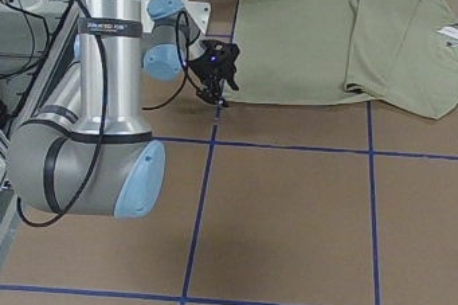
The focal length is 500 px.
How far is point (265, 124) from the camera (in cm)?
128.3
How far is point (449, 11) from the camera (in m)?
1.531
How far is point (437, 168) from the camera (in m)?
1.213
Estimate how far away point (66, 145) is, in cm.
71.6
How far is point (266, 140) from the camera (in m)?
1.257
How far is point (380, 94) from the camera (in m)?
1.323
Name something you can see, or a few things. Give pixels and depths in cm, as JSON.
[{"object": "olive green long-sleeve shirt", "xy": [403, 46], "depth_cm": 145.3}, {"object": "white hang tag", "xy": [447, 30], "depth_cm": 148.8}]
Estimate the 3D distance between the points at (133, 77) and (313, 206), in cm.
57.1
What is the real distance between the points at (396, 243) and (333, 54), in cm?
60.8
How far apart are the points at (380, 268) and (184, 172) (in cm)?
50.8
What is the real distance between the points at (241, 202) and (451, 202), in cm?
49.1
